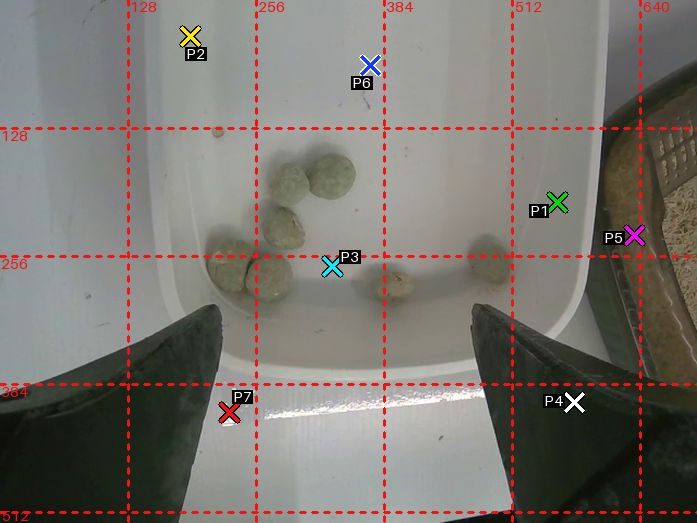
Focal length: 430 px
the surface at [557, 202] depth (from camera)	30.6 centimetres
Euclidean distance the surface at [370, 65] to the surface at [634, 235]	22.7 centimetres
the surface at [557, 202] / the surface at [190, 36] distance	28.2 centimetres
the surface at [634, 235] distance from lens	29.8 centimetres
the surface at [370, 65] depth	31.7 centimetres
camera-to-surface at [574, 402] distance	8.2 centimetres
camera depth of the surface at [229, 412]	31.8 centimetres
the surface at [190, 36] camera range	28.4 centimetres
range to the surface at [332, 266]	32.3 centimetres
